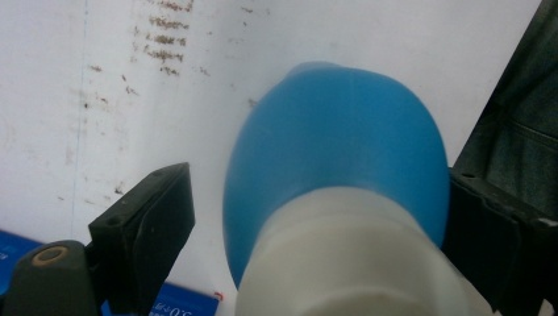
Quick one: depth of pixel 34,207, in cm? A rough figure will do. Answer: 26 cm
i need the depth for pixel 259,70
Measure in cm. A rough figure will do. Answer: 21 cm
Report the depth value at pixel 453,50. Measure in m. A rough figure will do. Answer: 0.20 m
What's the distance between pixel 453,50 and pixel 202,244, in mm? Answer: 253 mm
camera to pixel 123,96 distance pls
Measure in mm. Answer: 225 mm
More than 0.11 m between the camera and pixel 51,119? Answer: yes
